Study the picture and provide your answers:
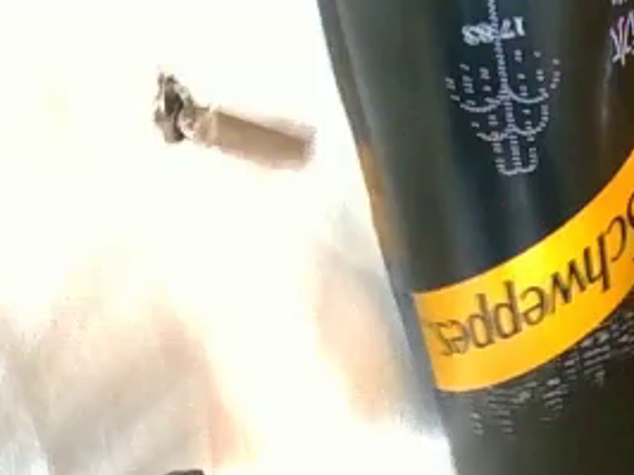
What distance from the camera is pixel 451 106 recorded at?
0.166m

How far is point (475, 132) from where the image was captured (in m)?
0.167

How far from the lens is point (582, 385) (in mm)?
188

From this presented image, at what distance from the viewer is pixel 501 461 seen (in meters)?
0.202

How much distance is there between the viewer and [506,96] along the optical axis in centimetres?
16.3

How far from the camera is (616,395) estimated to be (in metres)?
0.191

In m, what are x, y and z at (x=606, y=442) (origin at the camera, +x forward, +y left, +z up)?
(0.195, -0.063, -0.044)

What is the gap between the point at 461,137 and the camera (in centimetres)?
16.8

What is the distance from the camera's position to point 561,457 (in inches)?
7.71

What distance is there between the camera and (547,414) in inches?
7.54
